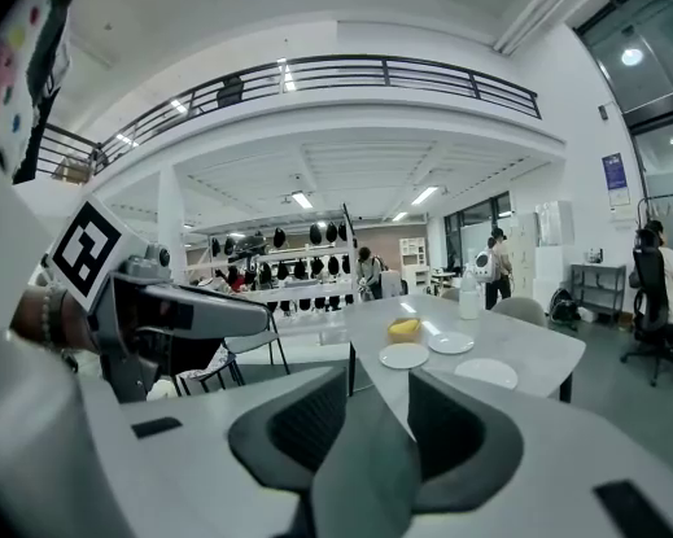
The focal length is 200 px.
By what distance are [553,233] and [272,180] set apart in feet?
14.992

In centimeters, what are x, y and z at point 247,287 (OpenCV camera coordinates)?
(-122.1, 24.0, 261.9)

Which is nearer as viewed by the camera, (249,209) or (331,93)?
(331,93)

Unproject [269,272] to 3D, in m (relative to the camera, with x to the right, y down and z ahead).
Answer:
(-0.869, 0.048, 2.519)

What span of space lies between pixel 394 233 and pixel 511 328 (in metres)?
5.317

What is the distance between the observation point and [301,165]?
2646 mm

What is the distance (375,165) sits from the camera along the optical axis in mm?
3030

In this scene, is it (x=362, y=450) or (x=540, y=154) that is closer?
(x=362, y=450)

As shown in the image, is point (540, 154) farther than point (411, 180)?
No

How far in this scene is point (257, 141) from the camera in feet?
5.996

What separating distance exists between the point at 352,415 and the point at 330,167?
10.822 ft

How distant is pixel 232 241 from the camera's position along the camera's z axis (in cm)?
250.3

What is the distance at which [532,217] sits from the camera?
1.996m

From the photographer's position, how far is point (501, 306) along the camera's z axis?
0.740 metres

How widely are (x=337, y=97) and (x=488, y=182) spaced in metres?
3.780

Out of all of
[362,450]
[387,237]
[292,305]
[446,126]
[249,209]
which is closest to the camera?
[362,450]

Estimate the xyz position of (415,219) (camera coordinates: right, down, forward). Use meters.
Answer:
(2.334, -1.504, 5.444)

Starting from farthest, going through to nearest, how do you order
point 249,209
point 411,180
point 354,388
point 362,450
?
point 249,209
point 411,180
point 354,388
point 362,450

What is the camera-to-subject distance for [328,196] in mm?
4394

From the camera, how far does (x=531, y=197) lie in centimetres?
225.5

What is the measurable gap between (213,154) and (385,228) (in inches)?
183.16

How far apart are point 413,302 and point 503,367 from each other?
806 millimetres

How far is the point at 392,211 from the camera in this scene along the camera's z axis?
525.9 centimetres
